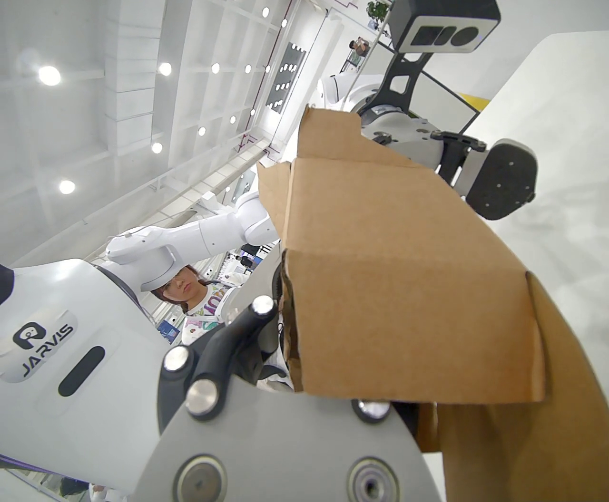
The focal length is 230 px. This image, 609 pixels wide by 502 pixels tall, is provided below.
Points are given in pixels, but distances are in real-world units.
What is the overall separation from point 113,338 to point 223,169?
6684 millimetres

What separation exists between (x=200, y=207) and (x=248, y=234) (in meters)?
5.755

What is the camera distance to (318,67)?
5.648 metres

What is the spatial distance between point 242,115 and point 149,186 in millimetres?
3277

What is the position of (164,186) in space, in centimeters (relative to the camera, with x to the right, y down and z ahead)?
(-321.5, -122.1, 525.9)

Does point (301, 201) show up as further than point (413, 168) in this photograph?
No

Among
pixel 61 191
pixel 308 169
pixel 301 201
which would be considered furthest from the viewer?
pixel 61 191

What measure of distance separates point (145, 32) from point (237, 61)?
219.6 cm

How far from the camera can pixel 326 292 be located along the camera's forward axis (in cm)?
6.5

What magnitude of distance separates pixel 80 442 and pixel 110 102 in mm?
5144

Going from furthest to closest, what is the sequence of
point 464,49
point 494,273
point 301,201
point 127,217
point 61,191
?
point 127,217, point 61,191, point 464,49, point 301,201, point 494,273

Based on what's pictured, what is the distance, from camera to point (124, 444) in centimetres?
29.6

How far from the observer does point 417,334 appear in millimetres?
62

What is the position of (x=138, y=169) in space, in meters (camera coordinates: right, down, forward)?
(-3.347, -1.421, 4.552)

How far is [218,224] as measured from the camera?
0.507 metres

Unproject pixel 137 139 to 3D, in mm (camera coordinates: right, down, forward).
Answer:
(-3179, -1917, 4270)

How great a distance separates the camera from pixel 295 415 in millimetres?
54

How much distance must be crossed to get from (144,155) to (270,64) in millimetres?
4186

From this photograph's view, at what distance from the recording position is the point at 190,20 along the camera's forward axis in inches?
146.34

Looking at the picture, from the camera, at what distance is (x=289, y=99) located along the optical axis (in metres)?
6.269

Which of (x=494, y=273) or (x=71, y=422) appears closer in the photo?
(x=494, y=273)

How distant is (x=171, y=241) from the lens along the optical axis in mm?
490
